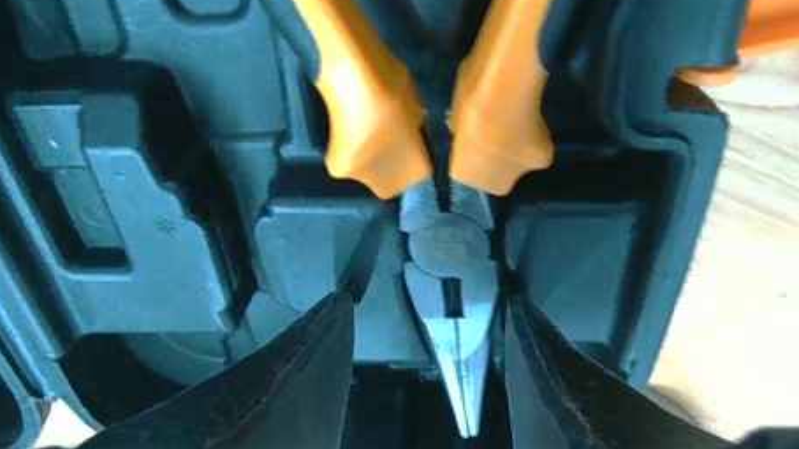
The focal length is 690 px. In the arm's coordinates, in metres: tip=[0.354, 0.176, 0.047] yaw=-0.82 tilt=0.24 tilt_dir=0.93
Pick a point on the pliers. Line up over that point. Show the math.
Pliers: pixel (500, 134)
Spot straight below the gripper: (428, 312)
Error right in the picture ≈ 0.014 m
Error up in the picture ≈ 0.047 m
Picture right, in the arm's axes = (cos(yaw), sin(yaw)) = (cos(-0.82), sin(-0.82)) = (0.682, -0.731)
Picture up, in the arm's axes = (-sin(yaw), cos(yaw)) = (0.731, 0.682)
Move = error right * picture right + error up * picture up = 0.014 * (0.682, -0.731) + 0.047 * (0.731, 0.682) = (0.044, 0.022) m
Target = tip + move = (0.354, 0.176) + (0.044, 0.022) = (0.398, 0.198) m
Length of the move = sqrt(0.044^2 + 0.022^2) = 0.049 m
Lined up before the move (within 0.02 m)? 0.049 >= 0.02, so no
